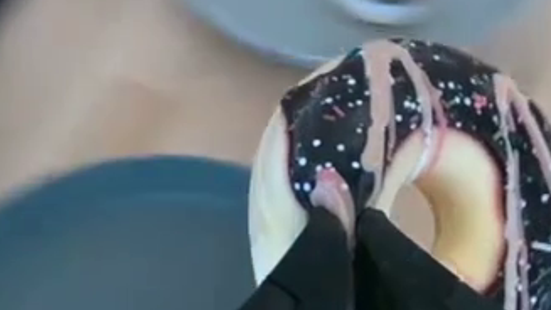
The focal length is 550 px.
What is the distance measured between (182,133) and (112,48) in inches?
2.06

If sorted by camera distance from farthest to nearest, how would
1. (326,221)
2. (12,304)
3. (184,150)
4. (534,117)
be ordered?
(184,150) > (12,304) > (534,117) > (326,221)

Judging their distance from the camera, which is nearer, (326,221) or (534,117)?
(326,221)

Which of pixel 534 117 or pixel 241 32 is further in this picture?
pixel 241 32

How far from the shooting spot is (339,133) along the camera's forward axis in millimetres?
113

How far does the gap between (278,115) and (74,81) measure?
144mm

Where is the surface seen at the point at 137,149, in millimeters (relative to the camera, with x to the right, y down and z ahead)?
(-55, -2, 223)

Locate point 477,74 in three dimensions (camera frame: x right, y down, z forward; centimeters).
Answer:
(4.6, -1.8, 12.5)

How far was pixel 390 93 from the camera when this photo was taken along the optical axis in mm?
118

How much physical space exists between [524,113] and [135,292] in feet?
0.472

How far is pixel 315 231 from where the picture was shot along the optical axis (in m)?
0.096

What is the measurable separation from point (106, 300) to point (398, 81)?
13.5 cm

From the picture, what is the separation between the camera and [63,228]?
203 mm

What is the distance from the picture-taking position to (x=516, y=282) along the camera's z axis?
0.117 metres

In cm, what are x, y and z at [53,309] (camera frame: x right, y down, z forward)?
(-7.8, 5.4, 19.5)

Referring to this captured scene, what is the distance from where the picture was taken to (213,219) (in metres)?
0.209

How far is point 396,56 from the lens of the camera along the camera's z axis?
0.124 meters

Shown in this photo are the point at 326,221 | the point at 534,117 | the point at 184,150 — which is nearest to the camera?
the point at 326,221

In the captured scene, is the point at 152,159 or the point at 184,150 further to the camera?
the point at 184,150

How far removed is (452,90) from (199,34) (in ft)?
0.492

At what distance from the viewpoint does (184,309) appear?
0.647 ft

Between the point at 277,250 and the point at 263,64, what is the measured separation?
14.4 centimetres

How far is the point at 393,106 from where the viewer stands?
11.7 cm
